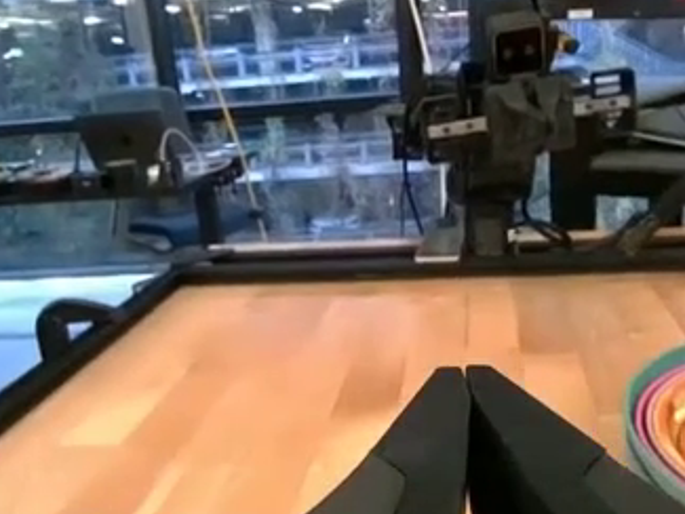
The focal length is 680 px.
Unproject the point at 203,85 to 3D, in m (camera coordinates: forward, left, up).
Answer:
(3.301, 0.649, 0.810)

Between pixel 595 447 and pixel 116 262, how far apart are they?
354.5 cm

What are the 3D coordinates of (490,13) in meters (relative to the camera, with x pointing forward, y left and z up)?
(0.587, -0.128, 0.211)

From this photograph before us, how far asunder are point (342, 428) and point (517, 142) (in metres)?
0.268

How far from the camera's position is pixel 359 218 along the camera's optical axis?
3347mm

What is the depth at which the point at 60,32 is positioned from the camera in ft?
10.820

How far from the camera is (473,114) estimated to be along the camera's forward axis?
0.580m

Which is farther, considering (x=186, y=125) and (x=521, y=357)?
(x=186, y=125)

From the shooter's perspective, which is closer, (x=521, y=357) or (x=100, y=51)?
(x=521, y=357)

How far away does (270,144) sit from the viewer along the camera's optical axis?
3.348m

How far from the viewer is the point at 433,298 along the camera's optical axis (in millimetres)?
699

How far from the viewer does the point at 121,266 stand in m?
3.450

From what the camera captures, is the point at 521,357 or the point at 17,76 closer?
the point at 521,357

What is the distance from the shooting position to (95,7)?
127.57 inches

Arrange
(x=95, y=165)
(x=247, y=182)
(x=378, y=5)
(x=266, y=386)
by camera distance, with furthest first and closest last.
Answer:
(x=378, y=5)
(x=247, y=182)
(x=95, y=165)
(x=266, y=386)

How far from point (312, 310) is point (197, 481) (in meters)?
0.286

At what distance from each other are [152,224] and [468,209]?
2.319 metres

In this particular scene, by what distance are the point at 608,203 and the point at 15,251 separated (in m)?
3.210

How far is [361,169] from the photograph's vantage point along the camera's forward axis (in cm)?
328.5

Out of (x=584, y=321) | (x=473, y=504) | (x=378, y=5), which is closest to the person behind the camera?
(x=473, y=504)

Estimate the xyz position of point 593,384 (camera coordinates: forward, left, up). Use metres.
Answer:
(0.496, -0.188, -0.096)

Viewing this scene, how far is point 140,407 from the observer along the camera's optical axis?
20.95 inches

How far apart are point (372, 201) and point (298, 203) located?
36.9 centimetres
